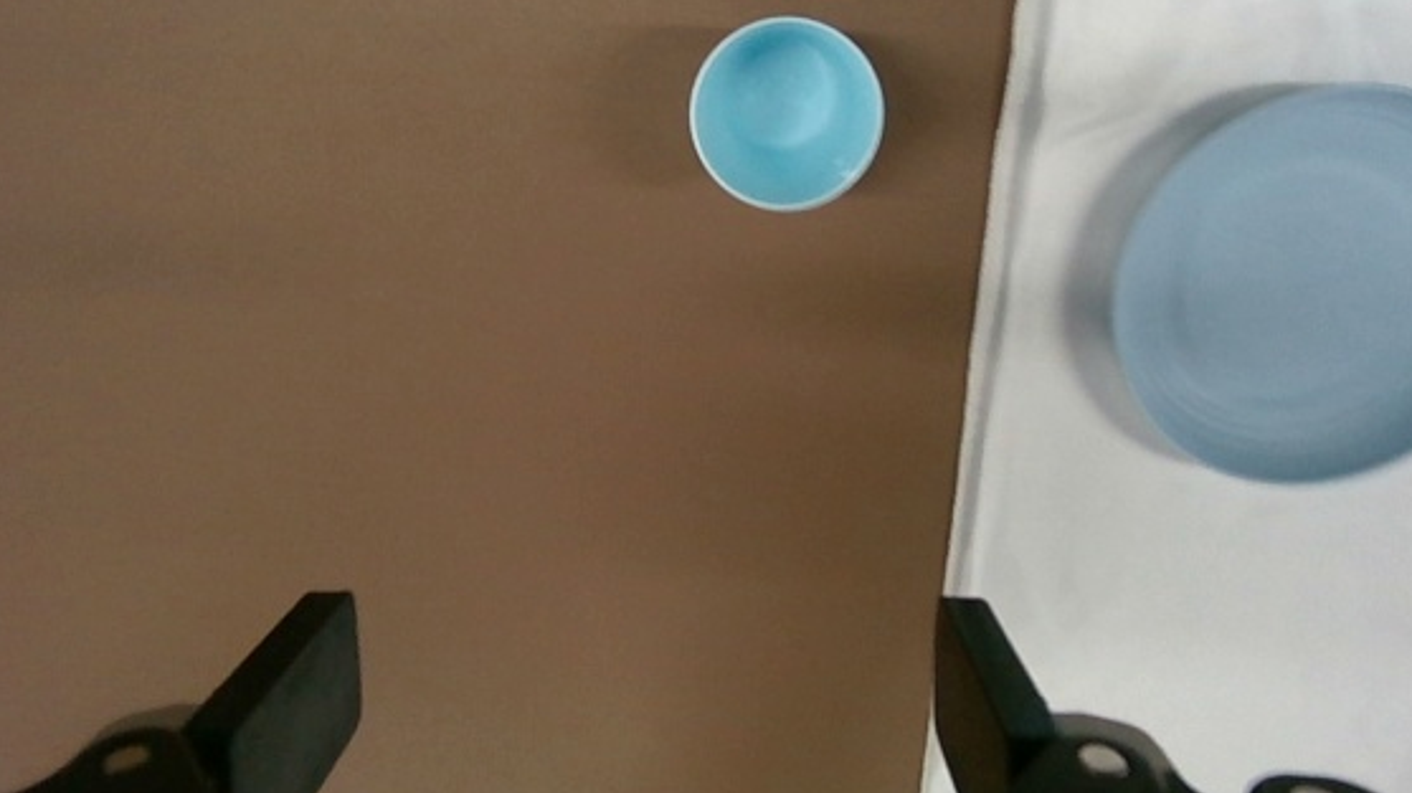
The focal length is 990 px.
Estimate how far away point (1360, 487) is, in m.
0.512
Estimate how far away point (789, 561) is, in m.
0.537
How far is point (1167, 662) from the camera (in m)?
0.543
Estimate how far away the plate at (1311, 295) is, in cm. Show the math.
Real size ≈ 19.6 cm
Edges: (1311, 89), (1311, 480)
Size in the image = 480 − 89 = 391 px
Depth = focal length × real size / size in the image = 990 × 19.6 / 391 = 49.6 cm
